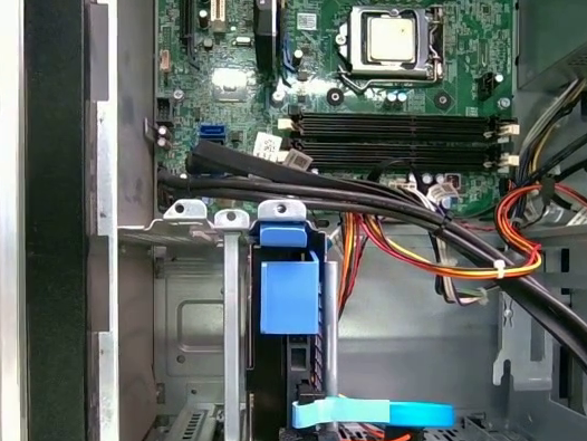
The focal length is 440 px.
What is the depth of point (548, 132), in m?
0.298
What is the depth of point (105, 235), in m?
0.145
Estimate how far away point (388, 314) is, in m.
0.319
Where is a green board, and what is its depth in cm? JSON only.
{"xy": [477, 25], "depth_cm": 30.3}
